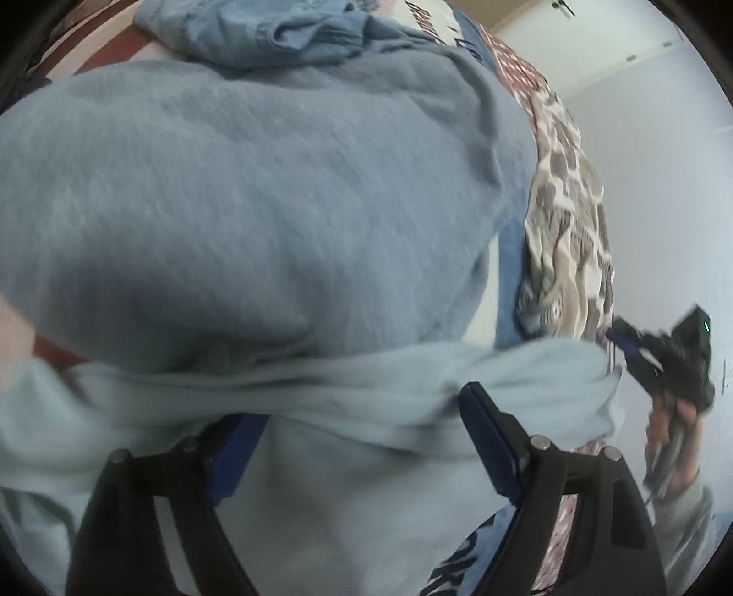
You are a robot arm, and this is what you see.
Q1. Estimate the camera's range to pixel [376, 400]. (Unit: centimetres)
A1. 9.7 cm from the camera.

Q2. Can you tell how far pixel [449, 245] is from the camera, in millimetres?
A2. The camera is 115 mm from pixel [449, 245].

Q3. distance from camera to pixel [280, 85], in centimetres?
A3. It's about 11.3 cm away.

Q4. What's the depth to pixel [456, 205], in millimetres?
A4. I'd estimate 119 mm.

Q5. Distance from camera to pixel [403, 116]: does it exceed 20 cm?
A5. No

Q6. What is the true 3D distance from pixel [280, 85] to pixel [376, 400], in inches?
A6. 6.6 in or so.

